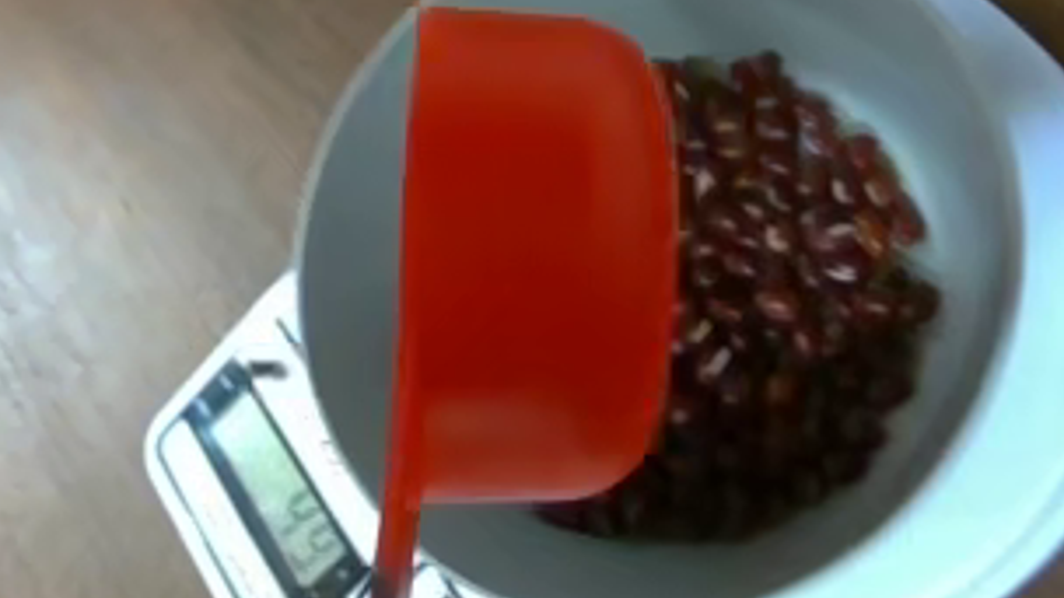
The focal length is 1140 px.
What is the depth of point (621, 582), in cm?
18.8
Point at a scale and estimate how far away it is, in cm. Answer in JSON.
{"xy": [267, 505], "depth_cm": 28.5}
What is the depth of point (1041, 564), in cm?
21.9
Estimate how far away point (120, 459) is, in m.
0.332
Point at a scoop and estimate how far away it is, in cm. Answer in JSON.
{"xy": [540, 155], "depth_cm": 10.3}
